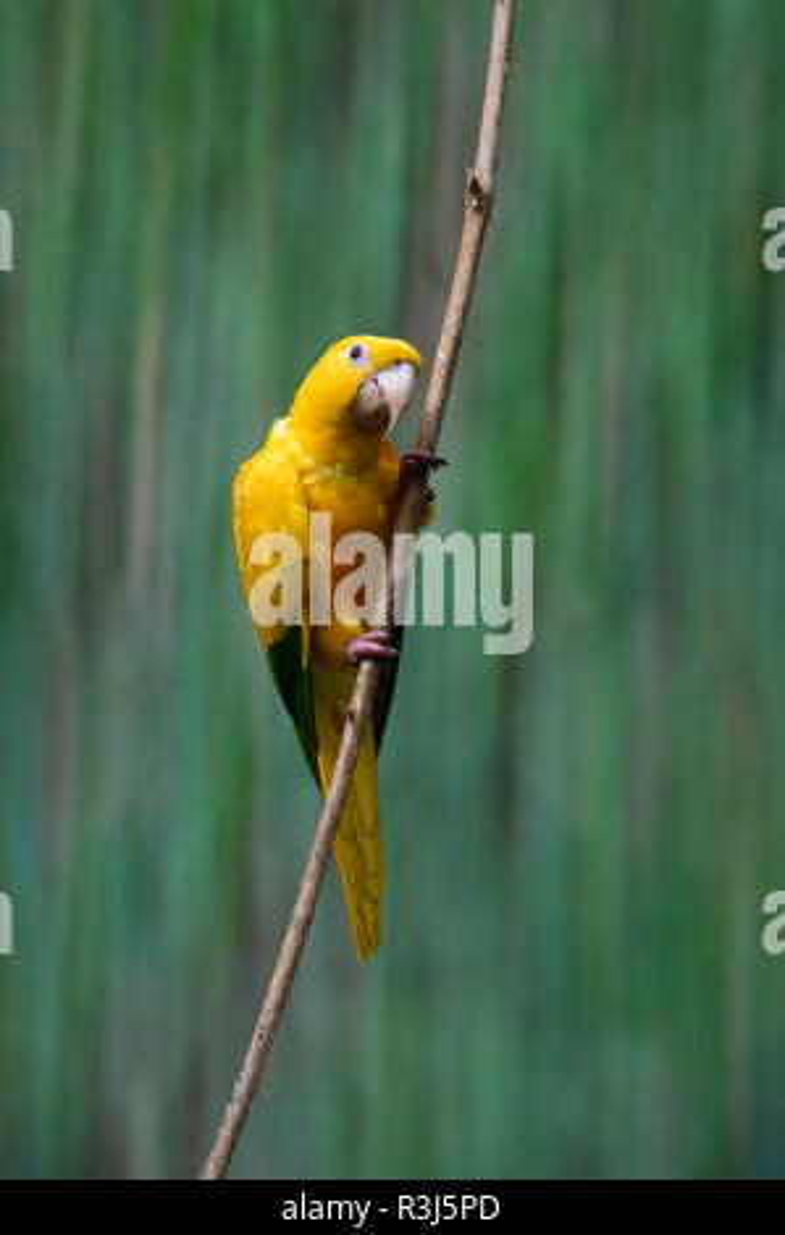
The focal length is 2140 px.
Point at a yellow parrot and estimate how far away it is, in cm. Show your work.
Pixel: (355, 497)
Edge pixels: (334, 345), (360, 955)
Span in pixels = √((360 − 334)² + (955 − 345)²) = 611 px
True span ≈ 32.0 cm
Depth = focal length × true span / span in pixels = 2140 × 32.0 / 611 = 112.1 cm
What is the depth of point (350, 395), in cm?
106.0
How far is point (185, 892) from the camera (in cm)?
148.1
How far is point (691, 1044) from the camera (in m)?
1.47
